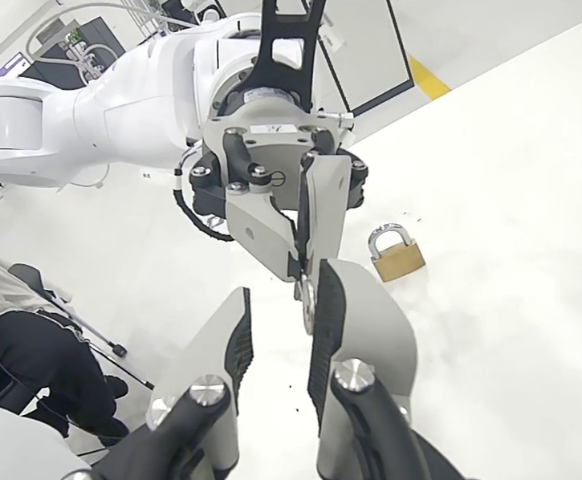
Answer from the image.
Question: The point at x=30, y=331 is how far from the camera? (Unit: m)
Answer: Looks like 1.041 m.

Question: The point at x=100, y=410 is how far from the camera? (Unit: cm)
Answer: It's 116.7 cm away.

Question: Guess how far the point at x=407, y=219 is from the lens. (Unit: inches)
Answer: It's about 17.3 in away.

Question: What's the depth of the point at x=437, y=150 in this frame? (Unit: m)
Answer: I'd say 0.502 m.

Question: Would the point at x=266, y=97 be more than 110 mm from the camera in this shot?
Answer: Yes.

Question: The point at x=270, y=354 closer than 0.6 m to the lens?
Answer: Yes.

